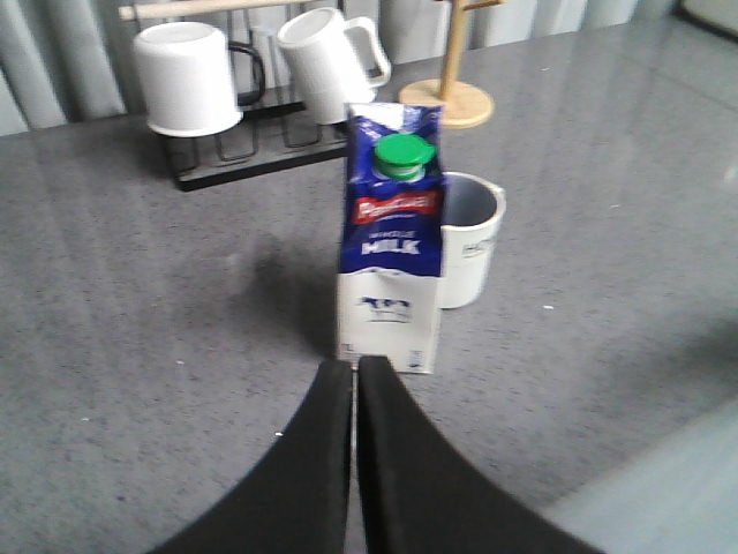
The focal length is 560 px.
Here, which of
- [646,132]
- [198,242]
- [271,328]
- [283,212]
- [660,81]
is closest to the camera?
[271,328]

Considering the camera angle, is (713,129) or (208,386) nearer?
(208,386)

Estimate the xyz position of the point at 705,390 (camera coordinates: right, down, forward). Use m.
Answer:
(0.258, 0.107, 0.439)

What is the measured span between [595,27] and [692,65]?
186mm

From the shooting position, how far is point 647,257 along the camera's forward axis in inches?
21.85

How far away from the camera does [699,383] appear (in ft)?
1.46

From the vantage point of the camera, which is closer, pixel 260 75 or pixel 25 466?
pixel 25 466

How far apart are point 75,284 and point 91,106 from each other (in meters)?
0.34

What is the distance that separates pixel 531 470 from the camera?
395 mm

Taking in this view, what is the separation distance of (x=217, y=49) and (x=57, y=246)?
0.24m

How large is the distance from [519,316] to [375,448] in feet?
1.44

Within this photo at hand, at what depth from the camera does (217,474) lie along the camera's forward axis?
1.269ft

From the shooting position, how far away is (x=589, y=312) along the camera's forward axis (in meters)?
0.50

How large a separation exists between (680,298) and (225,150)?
20.18 inches

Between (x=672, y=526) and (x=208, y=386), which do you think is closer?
(x=672, y=526)

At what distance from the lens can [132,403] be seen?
42.5 centimetres

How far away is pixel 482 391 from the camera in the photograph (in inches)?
17.37

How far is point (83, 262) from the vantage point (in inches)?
21.14

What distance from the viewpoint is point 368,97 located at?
0.64 metres

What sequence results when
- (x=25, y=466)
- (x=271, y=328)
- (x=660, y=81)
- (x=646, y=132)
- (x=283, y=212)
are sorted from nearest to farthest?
(x=25, y=466) < (x=271, y=328) < (x=283, y=212) < (x=646, y=132) < (x=660, y=81)

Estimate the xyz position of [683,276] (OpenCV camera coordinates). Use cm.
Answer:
(29.4, 2.4, 53.6)

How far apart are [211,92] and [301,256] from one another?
183mm

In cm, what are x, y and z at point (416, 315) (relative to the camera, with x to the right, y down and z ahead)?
(3.4, 4.7, 41.1)
